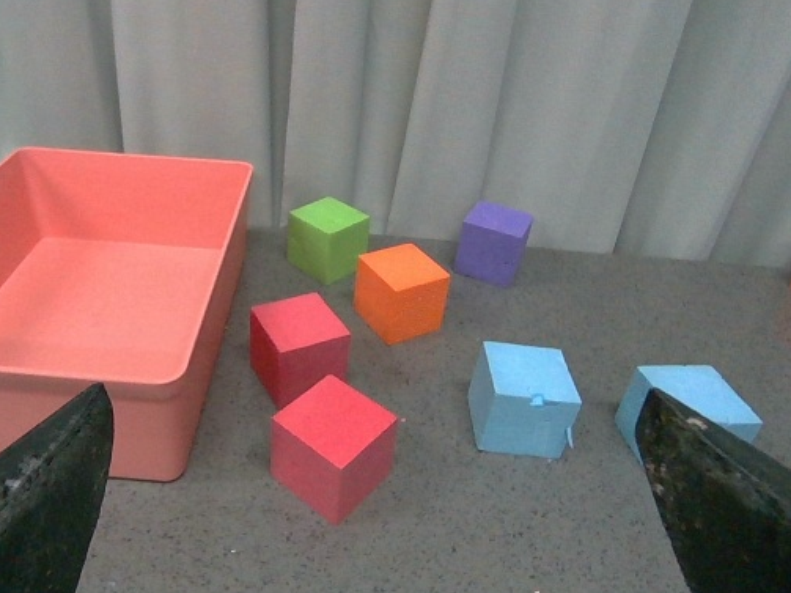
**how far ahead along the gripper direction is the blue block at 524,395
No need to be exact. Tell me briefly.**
Around 0.26 meters forward.

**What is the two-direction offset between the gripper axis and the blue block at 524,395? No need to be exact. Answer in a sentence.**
You'd move 0.14 meters right and 0.21 meters down.

